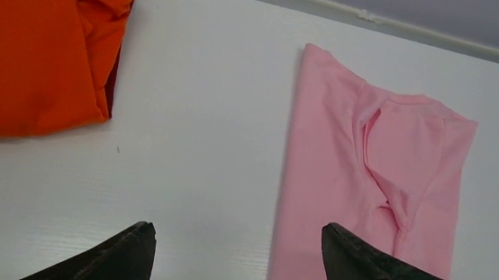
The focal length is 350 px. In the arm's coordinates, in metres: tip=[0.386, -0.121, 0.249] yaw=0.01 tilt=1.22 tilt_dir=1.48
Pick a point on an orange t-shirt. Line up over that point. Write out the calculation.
Orange t-shirt: pixel (43, 35)
Going straight down, the gripper lands at: (187, 276)
Offset right in the image ~ -0.153 m
Offset up in the image ~ 0.214 m
Image right, in the arm's axes = (cos(yaw), sin(yaw)) = (cos(0.01), sin(0.01)) = (1.000, 0.010)
Image up, in the arm's axes = (-sin(yaw), cos(yaw)) = (-0.010, 1.000)
Move = offset right * image right + offset up * image up = -0.153 * (1.000, 0.010) + 0.214 * (-0.010, 1.000) = (-0.155, 0.212) m
Goal = tip + move = (0.386, -0.121) + (-0.155, 0.212) = (0.231, 0.091) m
Length of the move = sqrt((-0.155)**2 + 0.212**2) = 0.263 m
Lined up already (within 0.02 m)? 0.263 >= 0.02, so no
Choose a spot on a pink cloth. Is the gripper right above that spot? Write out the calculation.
Pink cloth: pixel (375, 155)
Going straight down, the gripper lands at: (187, 276)
Offset right in the image ~ 0.232 m
Offset up in the image ~ 0.157 m
Image right, in the arm's axes = (cos(yaw), sin(yaw)) = (cos(0.01), sin(0.01)) = (1.000, 0.010)
Image up, in the arm's axes = (-sin(yaw), cos(yaw)) = (-0.010, 1.000)
Move = offset right * image right + offset up * image up = 0.232 * (1.000, 0.010) + 0.157 * (-0.010, 1.000) = (0.230, 0.159) m
Goal = tip + move = (0.386, -0.121) + (0.230, 0.159) = (0.616, 0.038) m
Length of the move = sqrt(0.230**2 + 0.159**2) = 0.280 m
Lined up (within 0.02 m)? 0.280 >= 0.02, so no
